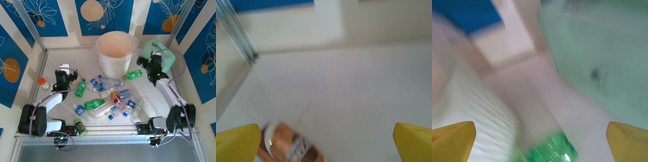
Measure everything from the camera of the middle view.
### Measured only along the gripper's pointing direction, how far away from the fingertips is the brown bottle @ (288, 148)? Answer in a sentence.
Along the gripper's pointing direction, the brown bottle @ (288, 148) lies ahead of the fingertips by 4.9 cm.

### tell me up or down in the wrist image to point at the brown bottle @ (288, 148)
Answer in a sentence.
Going by the hand-eye camera, the hand must shift toward the brown bottle @ (288, 148) down.

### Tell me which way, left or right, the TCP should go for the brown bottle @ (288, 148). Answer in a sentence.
Compared with the jaws, the brown bottle @ (288, 148) is off to the left.

